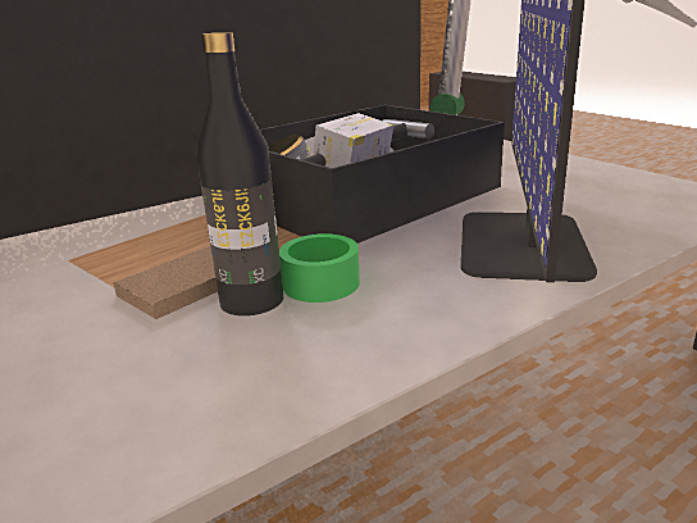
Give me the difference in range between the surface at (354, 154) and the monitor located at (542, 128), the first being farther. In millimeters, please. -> 305 mm
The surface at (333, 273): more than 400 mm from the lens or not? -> Yes
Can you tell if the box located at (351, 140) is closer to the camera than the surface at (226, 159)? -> No
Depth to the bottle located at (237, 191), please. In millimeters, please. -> 599 mm
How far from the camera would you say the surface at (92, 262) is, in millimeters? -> 821 mm
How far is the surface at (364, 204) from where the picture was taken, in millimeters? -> 823 mm
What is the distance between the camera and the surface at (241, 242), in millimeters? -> 623 mm
